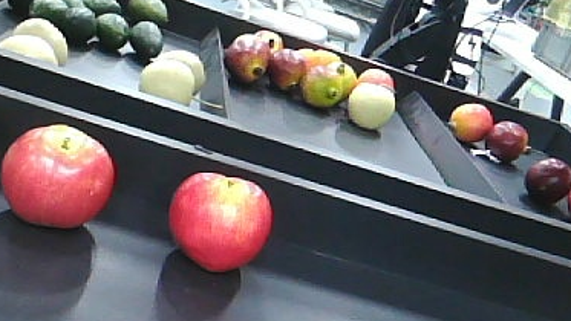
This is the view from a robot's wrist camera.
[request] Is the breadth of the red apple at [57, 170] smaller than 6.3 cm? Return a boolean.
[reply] False
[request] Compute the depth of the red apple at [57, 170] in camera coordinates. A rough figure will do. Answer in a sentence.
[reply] The distance from the camera to the red apple at [57, 170] is 26 in.
